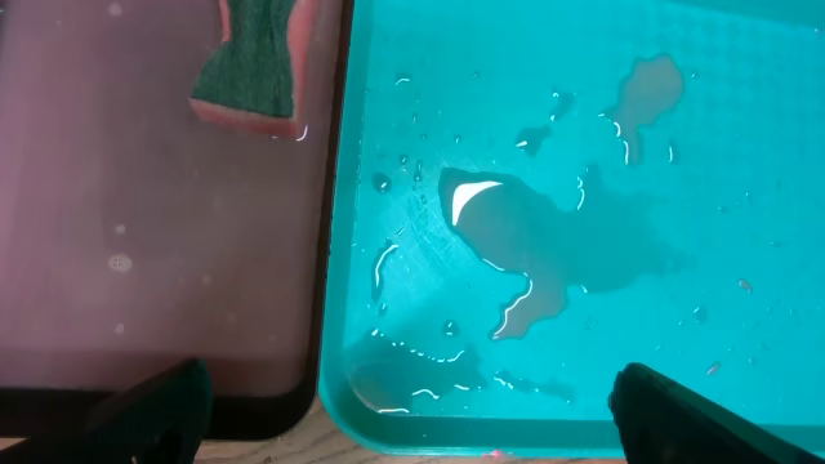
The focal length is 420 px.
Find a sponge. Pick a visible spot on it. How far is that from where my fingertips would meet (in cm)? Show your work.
Where the fingertips would meet: at (409, 381), depth ≈ 9.5 cm
Sponge: at (250, 85), depth ≈ 20.4 cm
Forward = object depth − fingertip depth = 20.4 − 9.5 = 10.9 cm
Right of the fingertips ≈ -7.9 cm
Down from the fingertips ≈ -10.6 cm
Distance = √(forward² + right² + down²) = √(10.9² + (-7.9)² + (-10.6)²) = 17.1 cm
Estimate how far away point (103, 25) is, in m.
0.219
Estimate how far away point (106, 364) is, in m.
0.207
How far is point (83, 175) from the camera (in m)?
0.212
